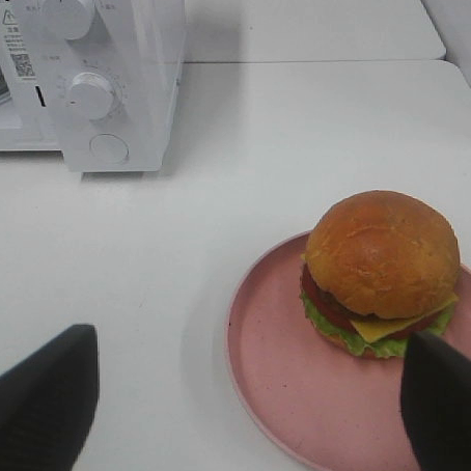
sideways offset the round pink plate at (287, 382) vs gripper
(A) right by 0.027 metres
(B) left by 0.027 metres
(A) right by 0.027 metres
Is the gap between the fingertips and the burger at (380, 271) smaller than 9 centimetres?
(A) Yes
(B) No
(B) No
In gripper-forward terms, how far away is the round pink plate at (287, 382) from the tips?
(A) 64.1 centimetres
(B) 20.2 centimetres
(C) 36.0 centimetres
(B) 20.2 centimetres
